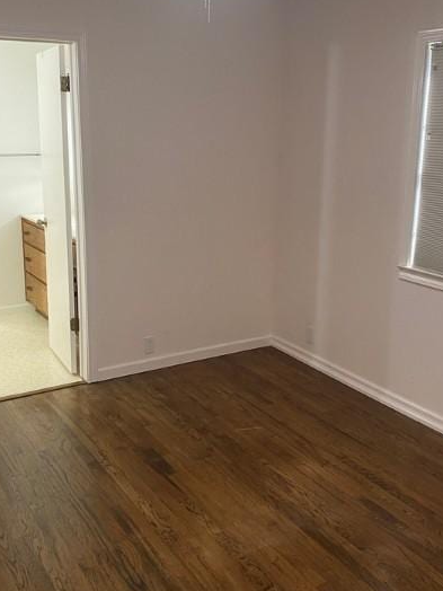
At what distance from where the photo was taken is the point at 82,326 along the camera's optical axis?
4.03 m

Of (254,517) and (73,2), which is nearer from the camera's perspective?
(254,517)

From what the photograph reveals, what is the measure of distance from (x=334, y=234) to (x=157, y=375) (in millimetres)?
1482

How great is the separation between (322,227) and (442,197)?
97 cm

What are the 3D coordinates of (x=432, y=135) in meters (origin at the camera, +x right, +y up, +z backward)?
(1.11, 0.84, -3.33)

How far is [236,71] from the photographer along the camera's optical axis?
412 cm

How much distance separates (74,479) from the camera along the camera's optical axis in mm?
3025

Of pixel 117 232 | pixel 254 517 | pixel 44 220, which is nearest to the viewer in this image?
pixel 254 517

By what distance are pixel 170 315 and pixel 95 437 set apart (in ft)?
3.67

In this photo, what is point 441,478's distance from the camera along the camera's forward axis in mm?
3095

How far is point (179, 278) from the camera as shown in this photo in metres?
4.26

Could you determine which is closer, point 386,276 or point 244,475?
point 244,475

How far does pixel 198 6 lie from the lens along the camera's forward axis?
3857 millimetres

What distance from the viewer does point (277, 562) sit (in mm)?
2521

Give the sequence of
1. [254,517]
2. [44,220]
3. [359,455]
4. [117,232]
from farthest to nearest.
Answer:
[44,220] → [117,232] → [359,455] → [254,517]

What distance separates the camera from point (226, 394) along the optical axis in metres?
3.97

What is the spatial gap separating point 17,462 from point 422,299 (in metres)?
2.30

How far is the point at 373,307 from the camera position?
3.86 m

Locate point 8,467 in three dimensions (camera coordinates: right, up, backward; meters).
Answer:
(-1.04, -0.84, -3.12)

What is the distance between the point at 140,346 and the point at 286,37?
2.32 m

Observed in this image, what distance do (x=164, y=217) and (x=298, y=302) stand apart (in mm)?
1143

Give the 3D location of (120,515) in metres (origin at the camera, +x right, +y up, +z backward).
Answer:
(-0.44, -0.94, -2.77)

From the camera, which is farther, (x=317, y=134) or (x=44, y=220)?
(x=44, y=220)
